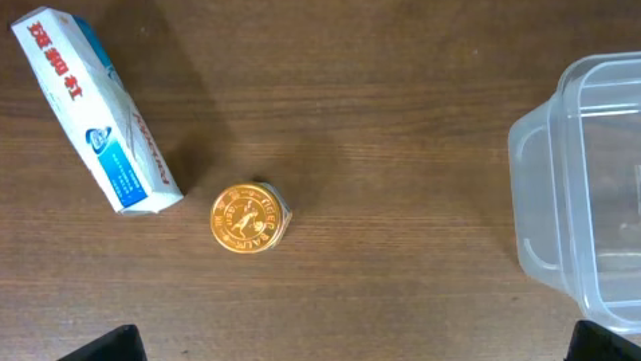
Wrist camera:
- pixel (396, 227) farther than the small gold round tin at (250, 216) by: 5.0 cm
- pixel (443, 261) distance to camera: 28.8 cm
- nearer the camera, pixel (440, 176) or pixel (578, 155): pixel (578, 155)
